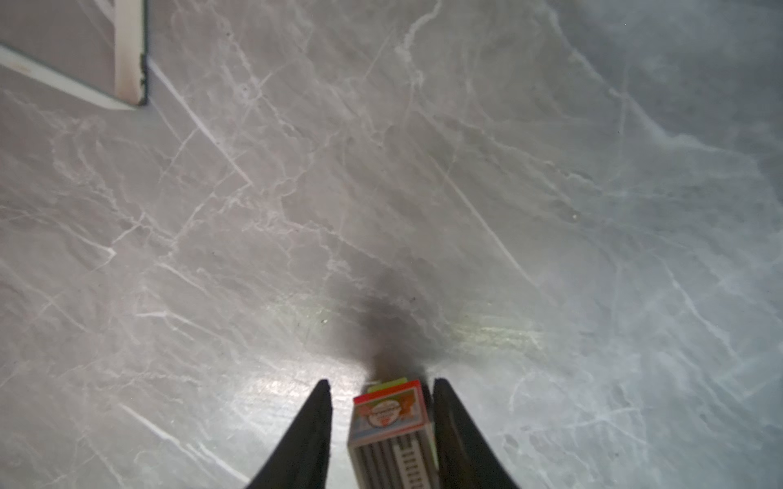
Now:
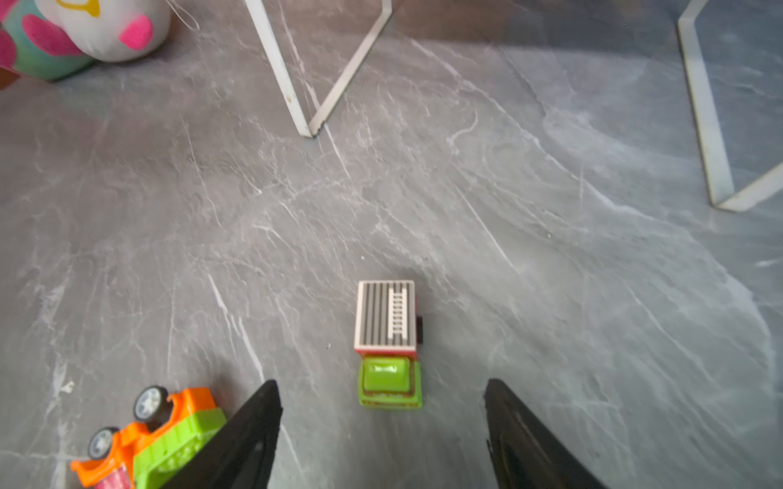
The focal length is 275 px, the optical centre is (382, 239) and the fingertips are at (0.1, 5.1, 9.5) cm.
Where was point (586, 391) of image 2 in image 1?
[610, 402]
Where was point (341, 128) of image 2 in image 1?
[188, 65]
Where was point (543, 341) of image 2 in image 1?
[567, 365]
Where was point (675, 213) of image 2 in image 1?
[746, 132]
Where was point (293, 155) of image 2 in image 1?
[125, 156]
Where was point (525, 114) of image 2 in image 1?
out of view
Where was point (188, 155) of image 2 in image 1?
out of view
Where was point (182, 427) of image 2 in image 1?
out of view
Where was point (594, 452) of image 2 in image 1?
[614, 453]
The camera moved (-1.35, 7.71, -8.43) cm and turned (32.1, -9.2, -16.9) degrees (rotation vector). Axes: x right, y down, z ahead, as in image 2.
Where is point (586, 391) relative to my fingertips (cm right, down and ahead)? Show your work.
Same point in image 1: (610, 402)
Lens distortion: small
Without the rotation = (610, 402) rotated by (-32.1, 9.2, 16.9) degrees = (904, 1191)
Disparity in y = 1191 - 391 = 800 px
Pixels from centre = 1191 - 239 = 952 px
Depth = (focal length * move down - pixels from centre * move ahead) / disparity = (275 * 7.71 - 952 * (-8.43)) / 800 = (2120.25 - (-8025.36)) / 800 = 10145.61 / 800 = 12.7 cm
Right of the camera: about 9.4 cm
Down from the camera: about 6.6 cm
Offset = (right, down, depth) - fingertips = (9.4, 6.6, 12.7) - (0.1, 5.1, 9.5) = (9.3, 1.5, 3.2) cm
Between the fingers? no
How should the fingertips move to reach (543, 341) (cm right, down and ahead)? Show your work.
Same point in image 1: (567, 365)
Lens distortion: small
Without the rotation = (567, 365) rotated by (-32.1, 9.2, 16.9) degrees = (722, 887)
Disparity in y = 887 - 341 = 546 px
Pixels from centre = 887 - 239 = 648 px
Depth = (focal length * move down - pixels from centre * move ahead) / disparity = (275 * 7.71 - 648 * (-8.43)) / 546 = (2120.25 - (-5462.64)) / 546 = 7582.89 / 546 = 13.9 cm
Right of the camera: about 8.1 cm
Down from the camera: about 4.8 cm
Offset = (right, down, depth) - fingertips = (8.1, 4.8, 13.9) - (0.1, 5.1, 9.5) = (8.0, -0.3, 4.4) cm
Between the fingers? no
